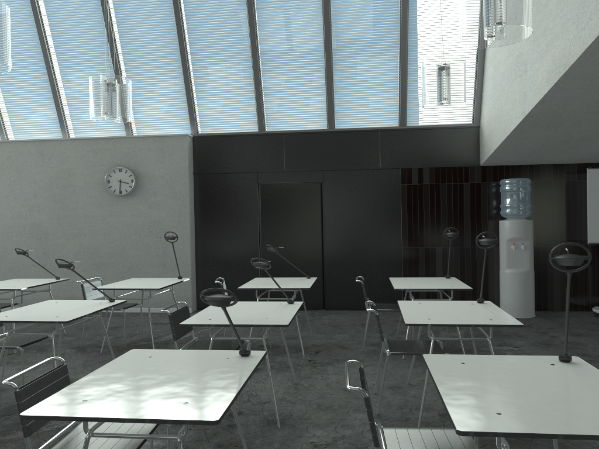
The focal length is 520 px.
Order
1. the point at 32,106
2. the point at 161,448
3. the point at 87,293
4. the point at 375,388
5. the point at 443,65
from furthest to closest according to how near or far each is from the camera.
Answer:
the point at 32,106, the point at 87,293, the point at 443,65, the point at 375,388, the point at 161,448

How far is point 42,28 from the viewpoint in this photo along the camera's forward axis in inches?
285

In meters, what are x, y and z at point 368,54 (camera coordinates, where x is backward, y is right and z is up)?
(-6.93, 0.92, 2.27)

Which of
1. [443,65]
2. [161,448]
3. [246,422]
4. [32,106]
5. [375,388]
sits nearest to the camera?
[161,448]

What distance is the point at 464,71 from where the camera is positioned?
4300 millimetres

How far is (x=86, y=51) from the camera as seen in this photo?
7312 mm

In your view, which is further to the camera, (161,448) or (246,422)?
(246,422)

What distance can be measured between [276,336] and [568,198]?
4314 millimetres

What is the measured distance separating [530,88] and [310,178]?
321cm

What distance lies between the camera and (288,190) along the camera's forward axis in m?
7.27

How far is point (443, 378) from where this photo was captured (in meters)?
2.10

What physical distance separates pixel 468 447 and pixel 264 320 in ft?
5.27

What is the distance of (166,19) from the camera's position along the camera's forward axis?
707 centimetres

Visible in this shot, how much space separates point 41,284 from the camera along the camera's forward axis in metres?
5.53

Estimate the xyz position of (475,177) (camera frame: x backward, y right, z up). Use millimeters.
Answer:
(-7060, 2400, 641)

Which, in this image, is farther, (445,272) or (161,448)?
(445,272)

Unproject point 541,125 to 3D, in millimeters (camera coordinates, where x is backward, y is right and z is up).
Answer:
(-5429, 2531, 1031)

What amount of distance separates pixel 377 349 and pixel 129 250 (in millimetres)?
4041

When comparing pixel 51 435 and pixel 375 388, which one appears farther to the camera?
pixel 375 388

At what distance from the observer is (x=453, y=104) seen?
4.53m

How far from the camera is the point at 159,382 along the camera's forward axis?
6.92 feet

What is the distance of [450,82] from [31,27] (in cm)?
605

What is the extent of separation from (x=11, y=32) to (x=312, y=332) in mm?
5908
